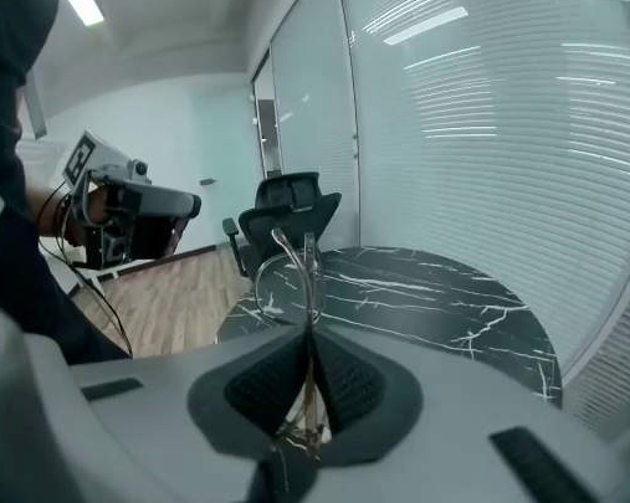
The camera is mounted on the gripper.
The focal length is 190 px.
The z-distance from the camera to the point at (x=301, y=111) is 112.8 centimetres.
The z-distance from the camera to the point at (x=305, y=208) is 78.5 centimetres.
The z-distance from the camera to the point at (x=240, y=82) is 187.6 centimetres.
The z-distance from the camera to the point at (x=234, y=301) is 143.7 centimetres.
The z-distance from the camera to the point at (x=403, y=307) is 44.1 centimetres.
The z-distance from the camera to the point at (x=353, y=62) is 62.8 centimetres.
